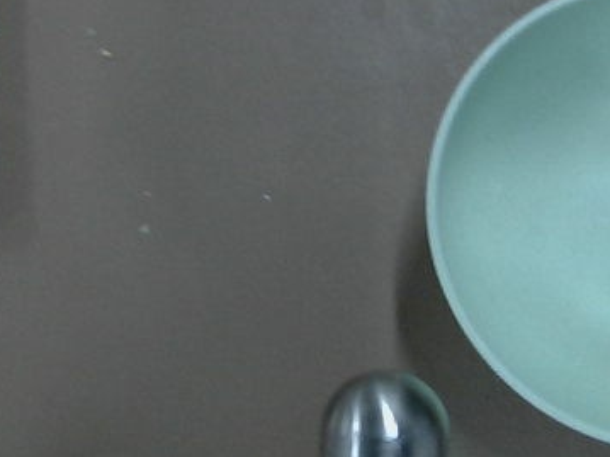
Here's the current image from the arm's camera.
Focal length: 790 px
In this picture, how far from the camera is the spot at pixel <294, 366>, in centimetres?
28.3

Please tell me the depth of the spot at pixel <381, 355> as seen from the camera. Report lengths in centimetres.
28.1

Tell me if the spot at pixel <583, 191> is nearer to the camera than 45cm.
Yes

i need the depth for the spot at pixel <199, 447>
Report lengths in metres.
0.284

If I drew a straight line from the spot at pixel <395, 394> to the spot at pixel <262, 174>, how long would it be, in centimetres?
15.2

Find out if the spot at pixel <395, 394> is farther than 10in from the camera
No

